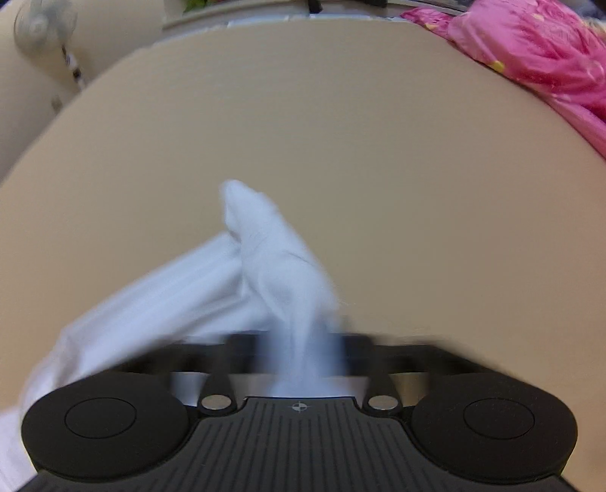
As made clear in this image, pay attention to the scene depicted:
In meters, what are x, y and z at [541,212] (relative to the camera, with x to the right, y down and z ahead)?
(0.251, -0.042, 0.212)

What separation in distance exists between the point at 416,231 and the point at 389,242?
0.026 meters

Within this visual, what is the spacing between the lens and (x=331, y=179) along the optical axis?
238mm

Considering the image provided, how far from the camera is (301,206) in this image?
0.222 metres

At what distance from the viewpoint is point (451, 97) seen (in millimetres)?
346

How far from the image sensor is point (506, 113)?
1.096 feet

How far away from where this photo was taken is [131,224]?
0.224 meters

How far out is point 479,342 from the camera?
15.2cm

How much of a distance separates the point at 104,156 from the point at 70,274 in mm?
192

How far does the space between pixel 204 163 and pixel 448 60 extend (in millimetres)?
607

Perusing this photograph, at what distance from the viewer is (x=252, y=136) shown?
28.4 cm

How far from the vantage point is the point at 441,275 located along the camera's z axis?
0.595 ft

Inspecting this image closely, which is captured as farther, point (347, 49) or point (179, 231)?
point (347, 49)

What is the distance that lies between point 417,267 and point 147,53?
3.473 feet

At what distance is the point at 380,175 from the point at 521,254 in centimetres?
14.7

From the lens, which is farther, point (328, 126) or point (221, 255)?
point (328, 126)

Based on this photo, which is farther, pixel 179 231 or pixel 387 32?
pixel 387 32

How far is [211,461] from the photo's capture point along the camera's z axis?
0.039 meters

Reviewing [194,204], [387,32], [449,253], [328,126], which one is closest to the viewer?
[449,253]

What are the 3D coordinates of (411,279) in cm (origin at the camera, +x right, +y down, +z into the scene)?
(7.6, 1.7, 18.2)

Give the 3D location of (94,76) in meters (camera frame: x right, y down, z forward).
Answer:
(-1.313, -1.128, 1.159)

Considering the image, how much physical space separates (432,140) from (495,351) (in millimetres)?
229

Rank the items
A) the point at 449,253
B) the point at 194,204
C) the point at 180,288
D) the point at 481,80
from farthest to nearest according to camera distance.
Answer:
the point at 481,80
the point at 194,204
the point at 449,253
the point at 180,288
